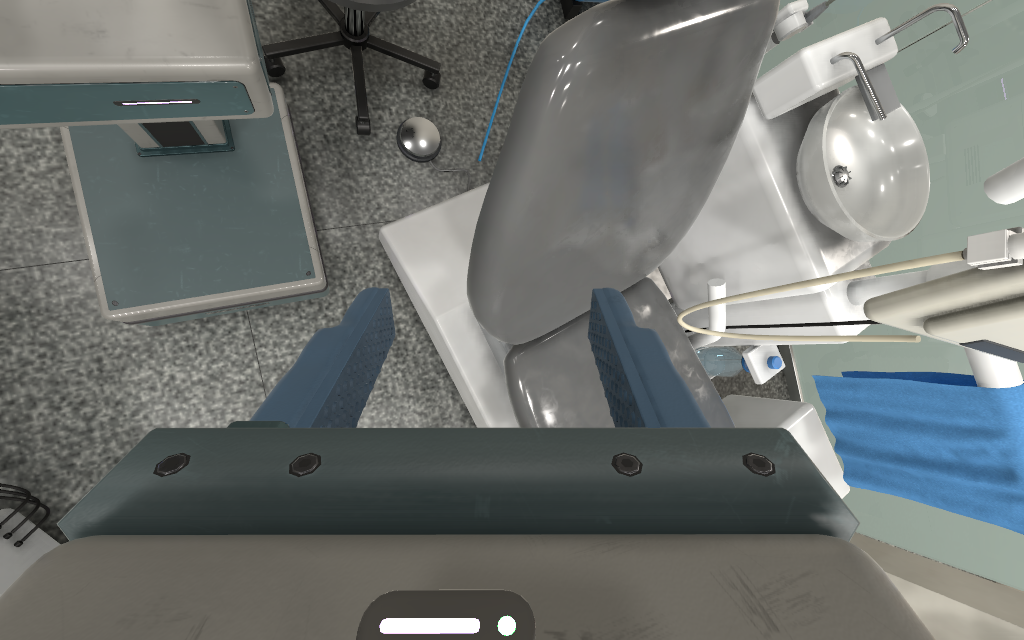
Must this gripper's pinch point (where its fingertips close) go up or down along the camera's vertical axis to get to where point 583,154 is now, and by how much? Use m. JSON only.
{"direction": "up", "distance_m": 0.187}

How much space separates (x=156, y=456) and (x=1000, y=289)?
26.03 inches

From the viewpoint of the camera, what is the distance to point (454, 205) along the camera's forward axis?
131.5 centimetres

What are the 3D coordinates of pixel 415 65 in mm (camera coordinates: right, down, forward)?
(-289, -763, 1334)

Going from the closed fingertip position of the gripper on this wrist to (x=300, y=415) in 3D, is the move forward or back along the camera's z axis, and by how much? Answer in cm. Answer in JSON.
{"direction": "back", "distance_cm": 6.5}

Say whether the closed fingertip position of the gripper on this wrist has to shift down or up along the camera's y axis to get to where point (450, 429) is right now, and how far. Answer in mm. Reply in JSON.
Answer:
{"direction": "down", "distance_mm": 22}

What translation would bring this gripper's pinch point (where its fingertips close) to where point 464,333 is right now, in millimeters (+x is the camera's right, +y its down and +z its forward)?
(-121, 40, 1046)

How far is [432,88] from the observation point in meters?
1.421

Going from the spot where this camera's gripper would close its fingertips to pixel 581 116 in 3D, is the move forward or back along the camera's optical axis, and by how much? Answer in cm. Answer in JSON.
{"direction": "forward", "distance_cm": 30.4}

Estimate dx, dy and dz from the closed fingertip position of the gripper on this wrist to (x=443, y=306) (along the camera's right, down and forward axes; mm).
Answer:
(-177, -33, 1034)

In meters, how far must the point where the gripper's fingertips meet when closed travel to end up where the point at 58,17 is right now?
0.432

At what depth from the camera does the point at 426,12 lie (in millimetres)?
1444

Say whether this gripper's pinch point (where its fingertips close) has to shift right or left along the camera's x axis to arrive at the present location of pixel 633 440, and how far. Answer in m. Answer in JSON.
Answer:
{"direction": "right", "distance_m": 0.028}

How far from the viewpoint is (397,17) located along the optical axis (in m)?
1.411

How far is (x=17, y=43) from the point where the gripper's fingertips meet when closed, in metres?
0.433

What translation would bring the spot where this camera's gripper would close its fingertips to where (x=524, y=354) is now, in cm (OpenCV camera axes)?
(3.3, 7.2, 73.1)

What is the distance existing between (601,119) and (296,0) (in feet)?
4.335

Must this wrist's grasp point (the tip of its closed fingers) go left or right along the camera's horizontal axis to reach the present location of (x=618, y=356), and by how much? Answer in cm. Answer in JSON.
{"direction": "right", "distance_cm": 3.6}

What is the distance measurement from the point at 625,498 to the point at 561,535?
11 mm

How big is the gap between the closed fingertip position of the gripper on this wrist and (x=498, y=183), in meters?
0.401
